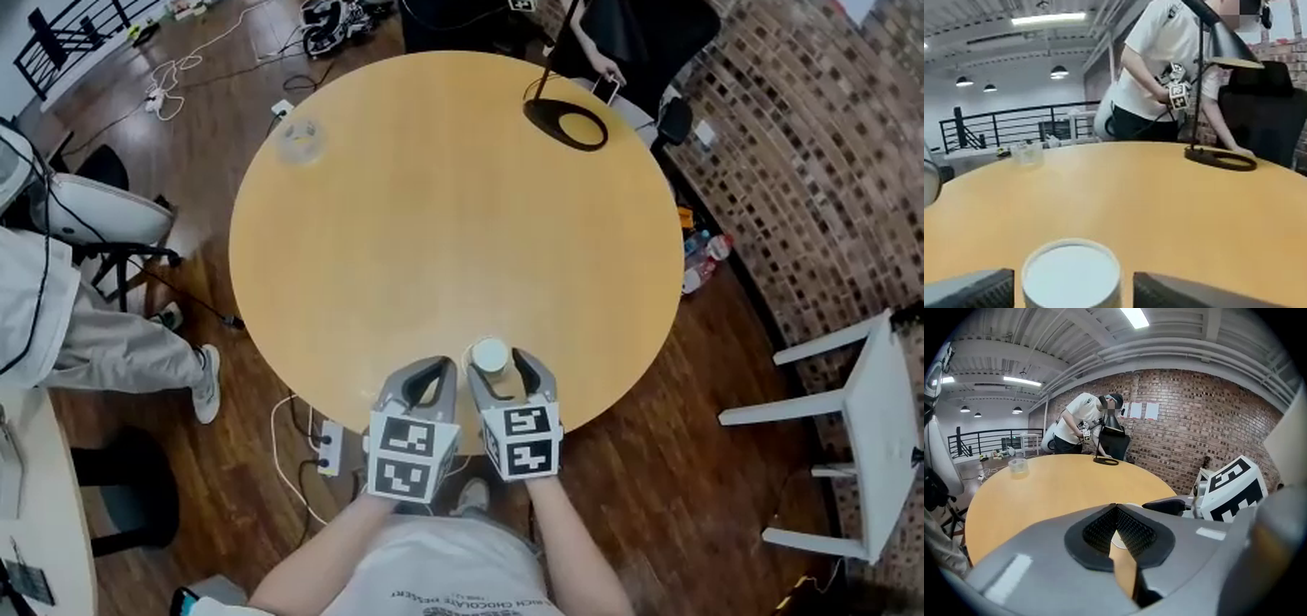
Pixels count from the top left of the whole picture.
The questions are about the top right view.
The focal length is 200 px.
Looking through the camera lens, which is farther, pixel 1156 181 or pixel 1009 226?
pixel 1156 181

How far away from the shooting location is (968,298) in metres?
0.05

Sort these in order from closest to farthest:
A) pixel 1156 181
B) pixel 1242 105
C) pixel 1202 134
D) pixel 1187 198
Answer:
pixel 1187 198, pixel 1156 181, pixel 1242 105, pixel 1202 134

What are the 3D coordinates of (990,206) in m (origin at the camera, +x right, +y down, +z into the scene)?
(-0.250, 0.104, 0.352)

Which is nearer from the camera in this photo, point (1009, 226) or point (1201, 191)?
point (1009, 226)

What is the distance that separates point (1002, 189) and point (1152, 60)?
922 mm

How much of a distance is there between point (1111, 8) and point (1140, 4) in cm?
57.4

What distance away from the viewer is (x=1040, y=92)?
5.00m

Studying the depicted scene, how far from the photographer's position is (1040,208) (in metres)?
0.35

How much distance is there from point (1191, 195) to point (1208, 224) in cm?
10.8

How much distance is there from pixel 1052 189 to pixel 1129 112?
2.648 feet

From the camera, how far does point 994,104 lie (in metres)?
4.55

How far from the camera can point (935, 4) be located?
1856 millimetres

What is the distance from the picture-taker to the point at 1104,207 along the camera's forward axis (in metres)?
0.36

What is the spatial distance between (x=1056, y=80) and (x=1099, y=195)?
17.655ft

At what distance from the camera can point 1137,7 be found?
335.5 cm

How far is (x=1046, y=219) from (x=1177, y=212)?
224 mm

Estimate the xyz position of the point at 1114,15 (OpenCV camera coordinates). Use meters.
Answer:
(0.090, -2.893, 3.927)

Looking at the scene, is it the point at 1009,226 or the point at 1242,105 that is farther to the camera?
the point at 1242,105

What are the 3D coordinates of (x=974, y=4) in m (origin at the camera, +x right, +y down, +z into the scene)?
(-2.296, -2.721, 2.617)

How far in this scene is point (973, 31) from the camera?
317.7cm

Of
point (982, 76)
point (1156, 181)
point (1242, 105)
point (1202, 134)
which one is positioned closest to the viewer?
point (1156, 181)

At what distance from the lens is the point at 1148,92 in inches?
42.14
